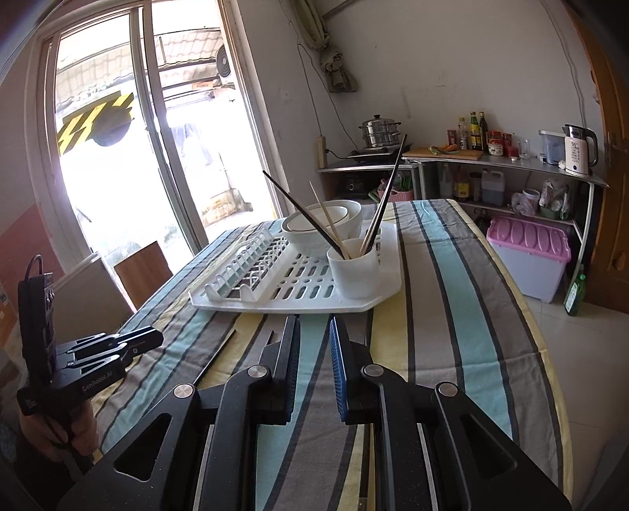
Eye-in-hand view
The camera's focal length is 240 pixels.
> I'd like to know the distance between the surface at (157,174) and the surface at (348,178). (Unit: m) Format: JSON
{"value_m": 1.275}
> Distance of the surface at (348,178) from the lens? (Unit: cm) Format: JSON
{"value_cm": 167.6}
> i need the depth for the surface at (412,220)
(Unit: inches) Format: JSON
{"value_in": 20.6}
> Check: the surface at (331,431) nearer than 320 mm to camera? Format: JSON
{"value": true}
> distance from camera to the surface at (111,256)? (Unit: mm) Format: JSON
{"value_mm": 975}
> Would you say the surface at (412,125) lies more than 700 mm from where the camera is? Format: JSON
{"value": true}
